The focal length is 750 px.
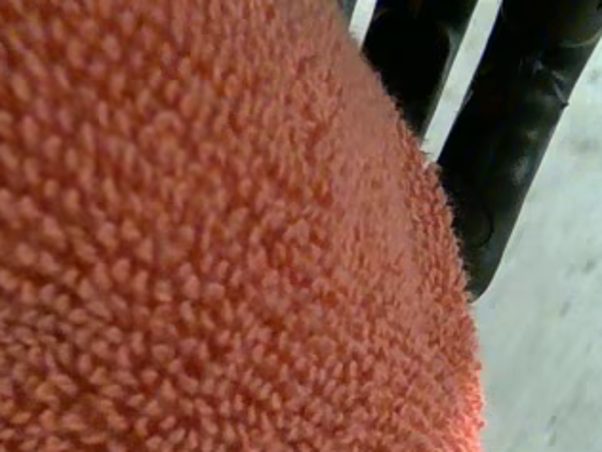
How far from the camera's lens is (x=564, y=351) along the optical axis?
49.2 cm

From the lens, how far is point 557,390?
48.0cm

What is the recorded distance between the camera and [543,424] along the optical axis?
0.470m

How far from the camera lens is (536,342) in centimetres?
49.6

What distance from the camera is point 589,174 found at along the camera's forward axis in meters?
0.556

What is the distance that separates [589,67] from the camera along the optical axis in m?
0.601

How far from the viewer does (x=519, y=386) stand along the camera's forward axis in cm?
48.2
